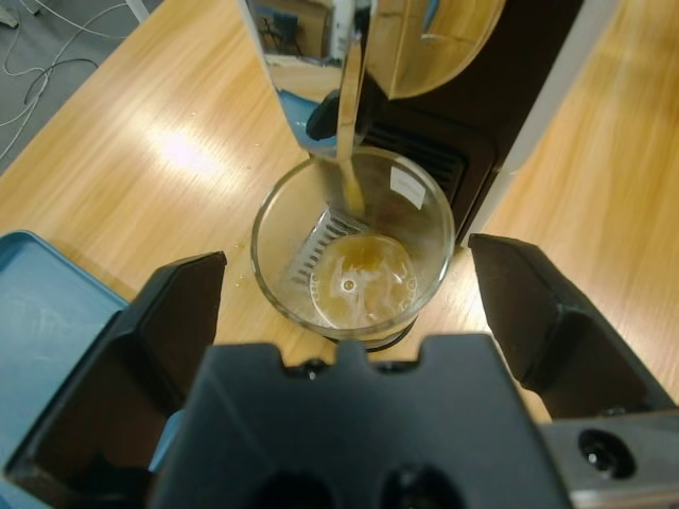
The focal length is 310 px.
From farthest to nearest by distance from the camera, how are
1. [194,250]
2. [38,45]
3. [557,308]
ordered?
[38,45] → [194,250] → [557,308]

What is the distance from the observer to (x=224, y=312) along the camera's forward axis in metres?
0.224

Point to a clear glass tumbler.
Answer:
[353,248]

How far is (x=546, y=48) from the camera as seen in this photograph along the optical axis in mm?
68

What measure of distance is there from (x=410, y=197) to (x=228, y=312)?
15.7 centimetres

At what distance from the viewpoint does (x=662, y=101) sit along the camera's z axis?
235 millimetres

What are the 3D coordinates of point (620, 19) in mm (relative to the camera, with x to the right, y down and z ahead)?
(244, -228, 266)

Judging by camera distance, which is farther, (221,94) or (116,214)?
(221,94)

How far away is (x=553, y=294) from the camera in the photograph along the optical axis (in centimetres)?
7.6

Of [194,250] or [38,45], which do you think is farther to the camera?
[38,45]

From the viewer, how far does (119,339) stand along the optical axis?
0.070 m

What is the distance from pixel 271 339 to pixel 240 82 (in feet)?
0.795

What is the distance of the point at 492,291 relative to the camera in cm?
10.5

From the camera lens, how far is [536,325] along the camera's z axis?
0.268 feet

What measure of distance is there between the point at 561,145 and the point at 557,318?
0.221 m

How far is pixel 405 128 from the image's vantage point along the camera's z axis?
111 millimetres

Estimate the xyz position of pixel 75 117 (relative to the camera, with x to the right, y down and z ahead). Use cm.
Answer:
(-26.7, -15.6, 30.4)

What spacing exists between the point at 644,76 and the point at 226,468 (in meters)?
0.377
